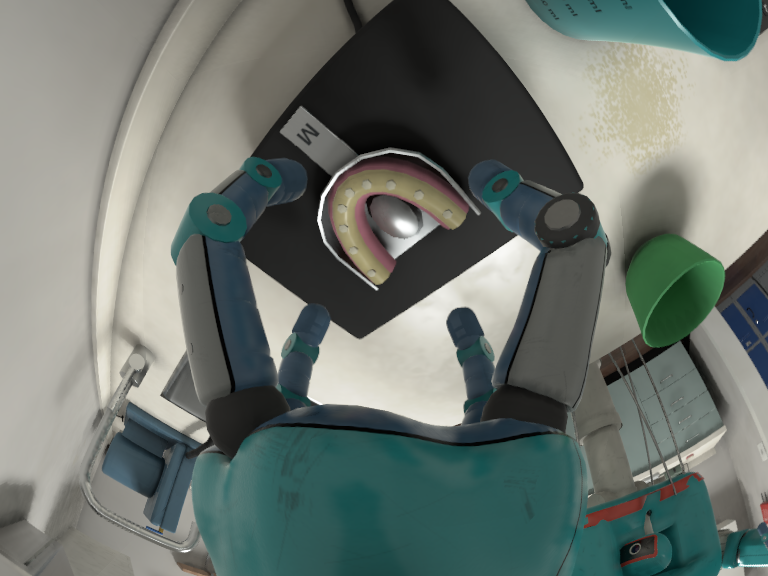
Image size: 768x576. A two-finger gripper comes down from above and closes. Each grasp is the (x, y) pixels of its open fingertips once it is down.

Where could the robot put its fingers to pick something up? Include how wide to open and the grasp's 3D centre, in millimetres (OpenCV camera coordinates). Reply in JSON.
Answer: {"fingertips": [[329, 255], [451, 148]], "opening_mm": 90, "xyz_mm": [0, -42, 154]}

